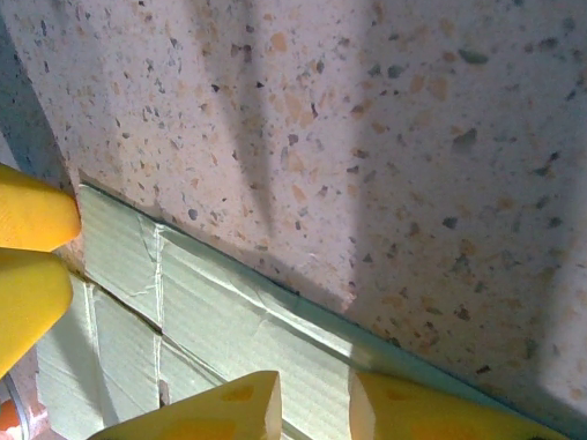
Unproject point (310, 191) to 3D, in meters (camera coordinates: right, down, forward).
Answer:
(0.003, -0.006, 0.088)

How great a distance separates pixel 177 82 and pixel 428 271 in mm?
71

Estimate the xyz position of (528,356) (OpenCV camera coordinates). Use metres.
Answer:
(0.036, 0.021, 0.068)

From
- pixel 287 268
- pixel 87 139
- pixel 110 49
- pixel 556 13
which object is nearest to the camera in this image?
pixel 556 13

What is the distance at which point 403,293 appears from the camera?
3.15 inches

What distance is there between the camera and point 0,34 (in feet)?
0.532

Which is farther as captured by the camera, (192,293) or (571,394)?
(192,293)

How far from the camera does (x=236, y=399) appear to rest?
0.077 metres

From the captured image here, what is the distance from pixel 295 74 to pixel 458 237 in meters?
0.041

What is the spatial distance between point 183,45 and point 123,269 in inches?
3.09

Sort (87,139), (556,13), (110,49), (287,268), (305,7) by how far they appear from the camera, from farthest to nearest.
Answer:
(87,139), (110,49), (287,268), (305,7), (556,13)

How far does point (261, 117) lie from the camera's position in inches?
3.60

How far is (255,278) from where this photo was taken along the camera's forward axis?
0.348 feet

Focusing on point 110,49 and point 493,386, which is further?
point 110,49

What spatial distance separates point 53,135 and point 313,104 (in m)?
0.113

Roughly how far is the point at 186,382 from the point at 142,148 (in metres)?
0.072

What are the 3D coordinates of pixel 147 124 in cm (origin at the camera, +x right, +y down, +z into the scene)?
(-3.8, -2.5, 11.8)

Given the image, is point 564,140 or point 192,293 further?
point 192,293

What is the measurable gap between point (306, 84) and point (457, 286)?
4.4cm

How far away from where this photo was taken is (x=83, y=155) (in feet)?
0.478

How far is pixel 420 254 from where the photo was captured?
76mm

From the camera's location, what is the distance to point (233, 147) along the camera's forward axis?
0.099 m

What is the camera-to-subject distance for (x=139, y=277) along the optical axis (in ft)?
0.468
